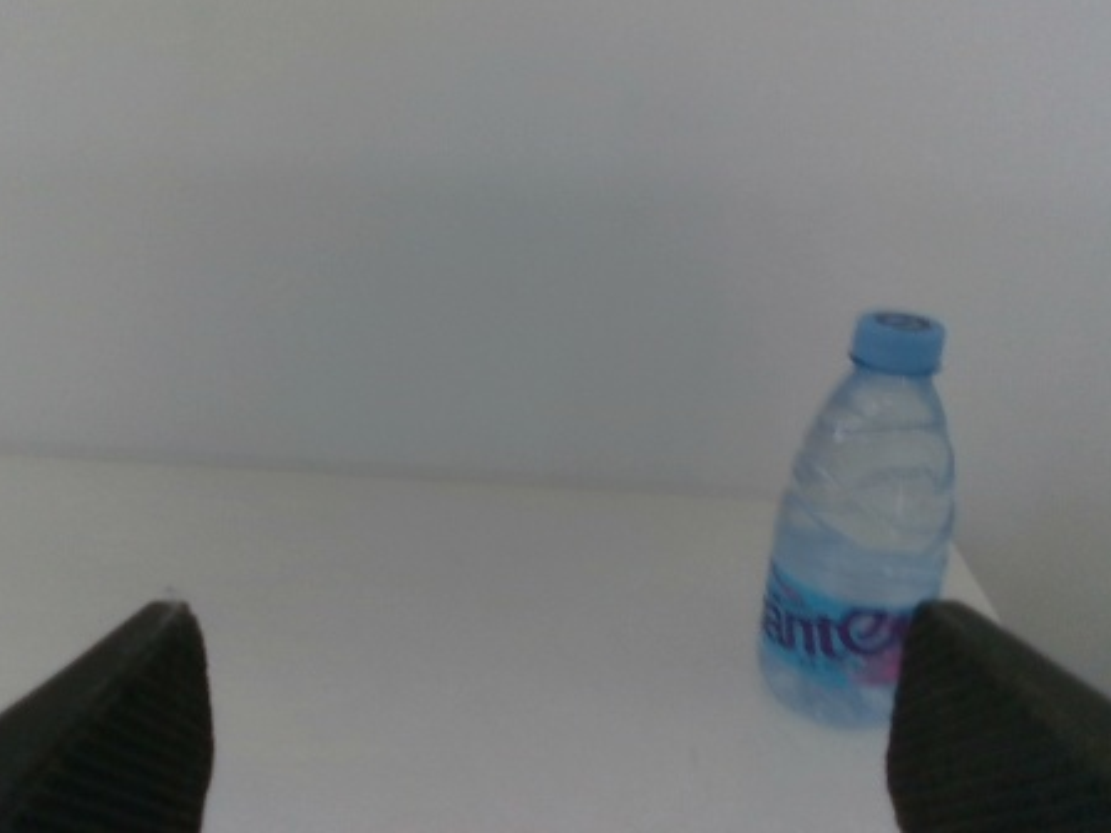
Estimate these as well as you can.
Prompt: At what distance from the camera does the bottle at column 861, row 528 appear?
(A) 34.1 in (B) 16.5 in (C) 23.7 in (D) 49.1 in
Response: (B)

Prompt: Tell me how wide the bottle at column 861, row 528 is.
(A) 1.6 in (B) 2.5 in (C) 4.0 in
Response: (B)

